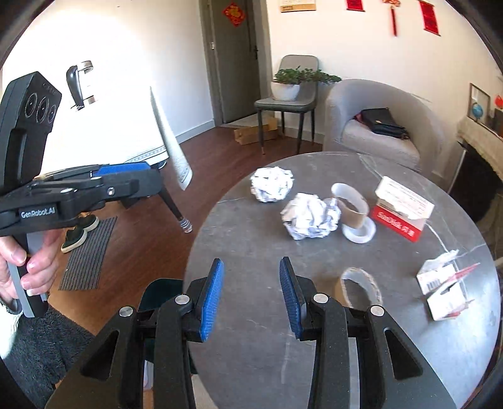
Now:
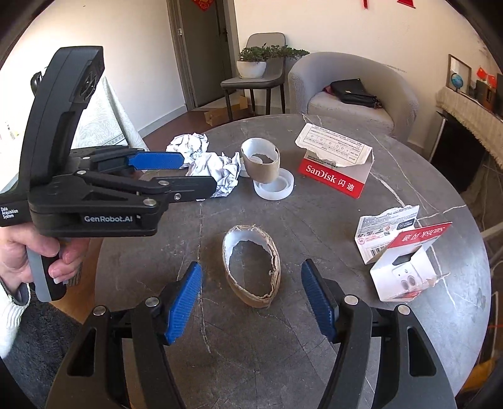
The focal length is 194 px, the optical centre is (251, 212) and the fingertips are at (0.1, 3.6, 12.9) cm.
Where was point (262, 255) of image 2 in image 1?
[359, 291]
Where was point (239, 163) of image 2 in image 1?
[337, 209]
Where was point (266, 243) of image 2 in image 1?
[369, 282]
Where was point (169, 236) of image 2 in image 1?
[273, 274]
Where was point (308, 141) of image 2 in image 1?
[387, 194]
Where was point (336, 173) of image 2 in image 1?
[402, 220]
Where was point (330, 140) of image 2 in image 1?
[404, 195]
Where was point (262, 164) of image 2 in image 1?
[356, 213]
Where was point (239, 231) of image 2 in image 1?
[349, 272]
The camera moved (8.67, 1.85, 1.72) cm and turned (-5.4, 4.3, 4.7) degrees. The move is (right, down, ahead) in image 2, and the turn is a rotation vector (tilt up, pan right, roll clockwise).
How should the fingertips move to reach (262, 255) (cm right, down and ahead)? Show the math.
Match in image 1: (359, 291)
Lens distortion: too large to triangulate
Depth ≈ 14.5 cm
Right of the camera = (x - centre x) * depth / focal length = (262 - 251) * 14.5 / 194 = 0.8 cm
Down from the camera = (y - centre y) * depth / focal length = (255 - 212) * 14.5 / 194 = 3.2 cm
From the fingertips = (right, down, depth) - fingertips = (0.8, 3.2, 14.5) - (0.1, 3.6, 12.9) = (0.7, -0.4, 1.6) cm
Between the fingers? no
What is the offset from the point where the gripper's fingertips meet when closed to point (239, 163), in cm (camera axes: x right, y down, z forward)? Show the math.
Match in image 1: (337, 209)
Lens distortion: too large to triangulate
Depth ≈ 18.1 cm
Right of the camera = (x - centre x) * depth / focal length = (239 - 251) * 18.1 / 194 = -1.1 cm
Down from the camera = (y - centre y) * depth / focal length = (163 - 212) * 18.1 / 194 = -4.6 cm
From the fingertips = (right, down, depth) - fingertips = (-1.1, -4.6, 18.1) - (0.1, 3.6, 12.9) = (-1.2, -8.2, 5.2) cm
Between the fingers? no
